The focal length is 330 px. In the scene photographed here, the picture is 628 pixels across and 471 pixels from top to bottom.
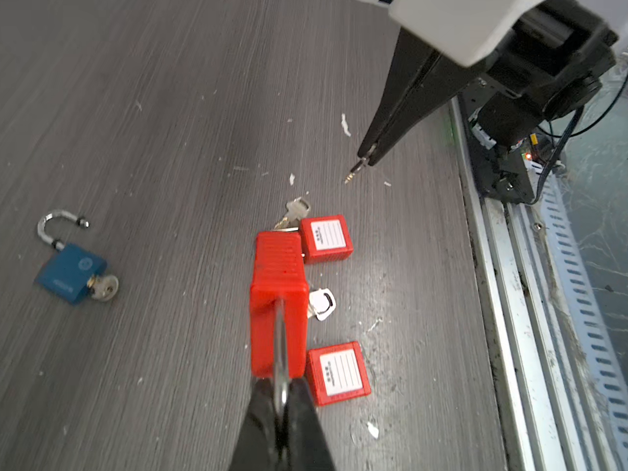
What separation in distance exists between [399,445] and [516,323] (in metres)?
0.17

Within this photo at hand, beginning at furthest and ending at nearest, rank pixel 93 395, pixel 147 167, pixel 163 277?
1. pixel 147 167
2. pixel 163 277
3. pixel 93 395

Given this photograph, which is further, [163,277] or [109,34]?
[109,34]

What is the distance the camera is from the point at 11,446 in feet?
0.69

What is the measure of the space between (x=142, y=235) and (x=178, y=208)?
1.65 inches

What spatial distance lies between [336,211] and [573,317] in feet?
0.87

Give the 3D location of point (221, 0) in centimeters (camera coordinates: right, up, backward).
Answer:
(-14.1, 33.3, -46.2)

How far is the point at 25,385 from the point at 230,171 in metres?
0.24

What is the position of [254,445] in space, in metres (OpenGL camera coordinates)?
(-0.013, -0.041, -0.071)

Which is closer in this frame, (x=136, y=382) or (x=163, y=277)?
(x=136, y=382)

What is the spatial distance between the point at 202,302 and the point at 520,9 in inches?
10.59

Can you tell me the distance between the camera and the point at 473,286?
1.208 feet

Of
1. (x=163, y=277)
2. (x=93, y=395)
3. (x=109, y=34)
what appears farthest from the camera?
(x=109, y=34)

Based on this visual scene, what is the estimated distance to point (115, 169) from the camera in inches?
12.11

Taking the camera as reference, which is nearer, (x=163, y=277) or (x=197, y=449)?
(x=197, y=449)

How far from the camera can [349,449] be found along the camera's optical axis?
0.27 m

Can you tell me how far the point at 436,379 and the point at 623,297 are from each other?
0.26 meters

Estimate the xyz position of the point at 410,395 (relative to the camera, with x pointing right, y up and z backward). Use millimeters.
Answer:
(80, -127, -303)

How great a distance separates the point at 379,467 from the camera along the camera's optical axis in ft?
0.90

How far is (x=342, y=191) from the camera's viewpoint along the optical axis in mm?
373

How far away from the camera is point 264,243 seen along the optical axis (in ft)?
0.46

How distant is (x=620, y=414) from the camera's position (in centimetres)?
34.7

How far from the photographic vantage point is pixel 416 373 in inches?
12.32
